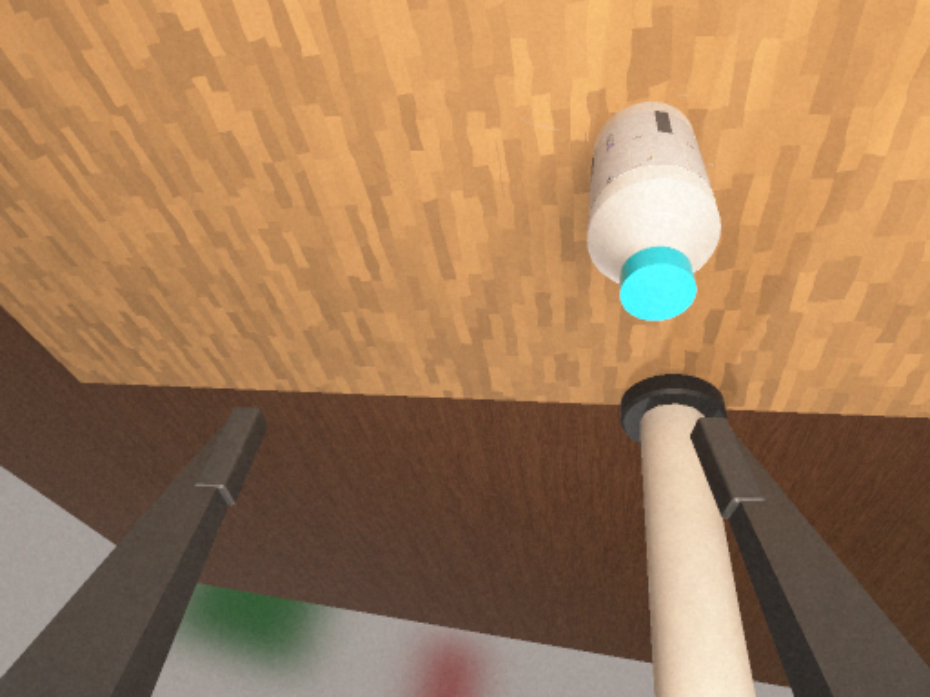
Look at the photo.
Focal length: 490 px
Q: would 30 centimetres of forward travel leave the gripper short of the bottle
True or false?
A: False.
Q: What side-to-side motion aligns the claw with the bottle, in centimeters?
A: Right 7.4 centimetres.
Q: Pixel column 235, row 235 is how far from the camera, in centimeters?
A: 42.0 centimetres.
